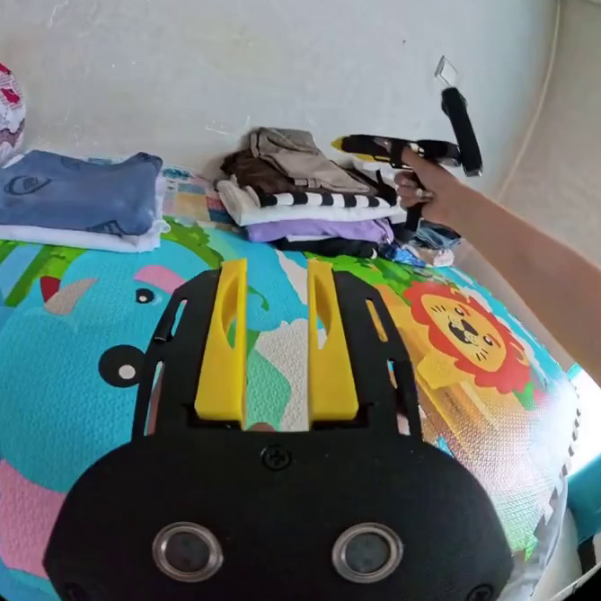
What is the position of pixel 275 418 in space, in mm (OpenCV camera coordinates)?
(-25, 126, 257)

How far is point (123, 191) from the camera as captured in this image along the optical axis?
351 millimetres

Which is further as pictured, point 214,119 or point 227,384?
point 214,119

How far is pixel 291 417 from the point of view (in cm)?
26.4

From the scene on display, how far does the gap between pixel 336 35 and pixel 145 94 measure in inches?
24.88

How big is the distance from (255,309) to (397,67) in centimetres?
100.2

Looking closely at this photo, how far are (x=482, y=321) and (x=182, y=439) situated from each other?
2.670ft

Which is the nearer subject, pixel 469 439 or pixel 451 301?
pixel 469 439

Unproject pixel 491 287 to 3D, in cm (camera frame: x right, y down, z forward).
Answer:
(137.7, -4.3, 154.1)

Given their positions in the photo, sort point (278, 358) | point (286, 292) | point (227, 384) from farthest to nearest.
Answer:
point (286, 292), point (278, 358), point (227, 384)

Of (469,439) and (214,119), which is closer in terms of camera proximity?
(469,439)

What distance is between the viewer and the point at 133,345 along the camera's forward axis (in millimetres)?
245

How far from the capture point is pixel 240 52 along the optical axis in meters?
0.479

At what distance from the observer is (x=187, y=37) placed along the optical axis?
39.2 centimetres

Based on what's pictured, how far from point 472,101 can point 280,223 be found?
1.256 metres

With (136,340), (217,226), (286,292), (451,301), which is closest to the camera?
(136,340)

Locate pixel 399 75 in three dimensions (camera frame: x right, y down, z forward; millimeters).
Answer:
(398, -824, 668)

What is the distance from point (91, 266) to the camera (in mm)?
290

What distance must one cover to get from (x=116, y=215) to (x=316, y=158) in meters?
0.577

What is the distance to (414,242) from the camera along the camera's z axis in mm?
720

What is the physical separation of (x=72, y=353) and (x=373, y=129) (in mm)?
1073

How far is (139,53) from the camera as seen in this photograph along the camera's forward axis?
14.63 inches

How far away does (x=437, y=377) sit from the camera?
15.39 inches
